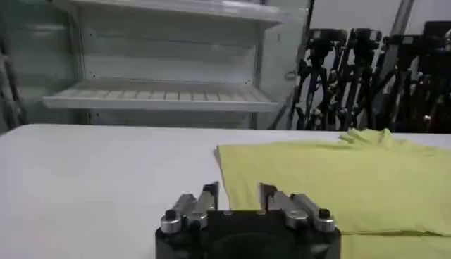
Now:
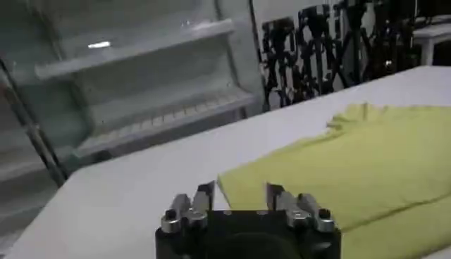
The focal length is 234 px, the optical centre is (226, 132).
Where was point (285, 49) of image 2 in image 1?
[323, 65]
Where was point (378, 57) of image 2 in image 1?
[416, 108]
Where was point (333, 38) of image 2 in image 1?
[373, 71]
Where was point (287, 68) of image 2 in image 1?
[319, 87]
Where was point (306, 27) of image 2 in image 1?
[352, 49]
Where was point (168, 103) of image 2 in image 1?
[175, 81]
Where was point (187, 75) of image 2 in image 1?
[206, 57]
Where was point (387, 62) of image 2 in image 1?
[426, 117]
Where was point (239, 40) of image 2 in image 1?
[279, 37]
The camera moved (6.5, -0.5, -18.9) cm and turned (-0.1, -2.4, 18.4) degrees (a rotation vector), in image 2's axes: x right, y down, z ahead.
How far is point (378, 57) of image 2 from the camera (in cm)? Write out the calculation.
Match in image 1: (416, 108)
Lens distortion: small
Without the rotation = (416, 108) rotated by (0.1, 2.4, -18.4) degrees = (415, 44)
Parallax in x = 415 − 378 = 37 px
Pixels from centre = 415 − 226 = 189 px
Depth = (focal length × move right − pixels from centre × move ahead) / parallax = (234 × 6.5 − 189 × (-18.9)) / 37 = (1521 − (-3572.1)) / 37 = 5093.1 / 37 = 137.7 cm
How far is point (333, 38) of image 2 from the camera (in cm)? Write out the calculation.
Match in image 1: (373, 71)
Lens distortion: small
Without the rotation = (373, 71) rotated by (0.1, 2.4, -18.4) degrees = (359, 23)
Parallax in x = 359 − 333 = 26 px
Pixels from centre = 359 − 226 = 133 px
Depth = (focal length × move right − pixels from centre × move ahead) / parallax = (234 × 6.5 − 133 × (-18.9)) / 26 = (1521 − (-2513.7)) / 26 = 4034.7 / 26 = 155.2 cm
